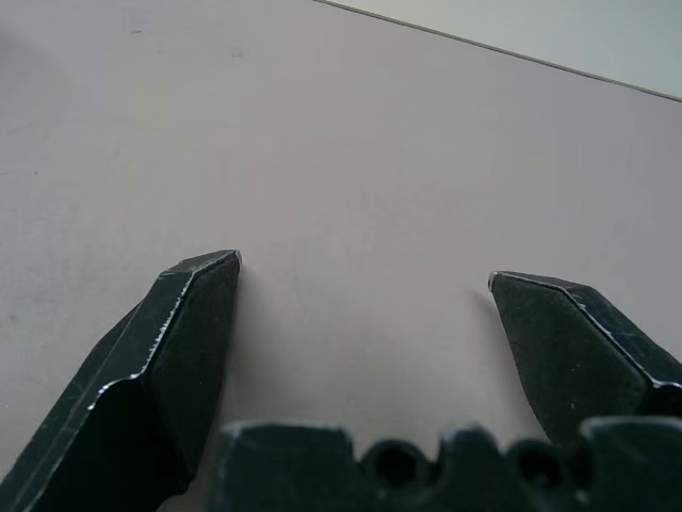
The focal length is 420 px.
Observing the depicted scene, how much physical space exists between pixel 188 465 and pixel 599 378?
6.5cm

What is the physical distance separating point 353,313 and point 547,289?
0.044 metres

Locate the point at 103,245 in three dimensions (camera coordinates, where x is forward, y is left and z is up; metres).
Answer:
(0.103, 0.057, 0.001)

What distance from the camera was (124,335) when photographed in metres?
0.061

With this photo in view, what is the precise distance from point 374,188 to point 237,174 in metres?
0.042

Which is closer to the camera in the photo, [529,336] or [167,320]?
[167,320]

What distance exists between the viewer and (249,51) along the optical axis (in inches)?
6.30

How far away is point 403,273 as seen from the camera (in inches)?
4.51

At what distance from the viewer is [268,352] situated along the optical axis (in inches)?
3.66

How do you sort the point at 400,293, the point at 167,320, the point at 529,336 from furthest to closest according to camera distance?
the point at 400,293 > the point at 529,336 > the point at 167,320

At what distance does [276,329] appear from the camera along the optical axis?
0.097 m

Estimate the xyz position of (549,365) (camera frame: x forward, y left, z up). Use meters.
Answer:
(0.077, -0.040, -0.021)

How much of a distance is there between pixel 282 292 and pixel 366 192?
0.147 feet

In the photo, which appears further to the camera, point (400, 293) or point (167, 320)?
point (400, 293)

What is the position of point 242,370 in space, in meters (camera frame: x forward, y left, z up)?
(0.090, 0.020, -0.025)

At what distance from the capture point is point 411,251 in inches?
4.72

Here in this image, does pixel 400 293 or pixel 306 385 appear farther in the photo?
pixel 400 293

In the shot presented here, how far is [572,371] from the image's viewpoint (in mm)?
70

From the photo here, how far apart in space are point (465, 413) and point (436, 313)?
2.6cm

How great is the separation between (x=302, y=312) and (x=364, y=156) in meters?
0.062

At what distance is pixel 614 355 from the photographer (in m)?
0.062

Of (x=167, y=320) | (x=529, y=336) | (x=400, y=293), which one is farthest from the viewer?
(x=400, y=293)

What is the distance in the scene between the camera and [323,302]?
10.4 cm
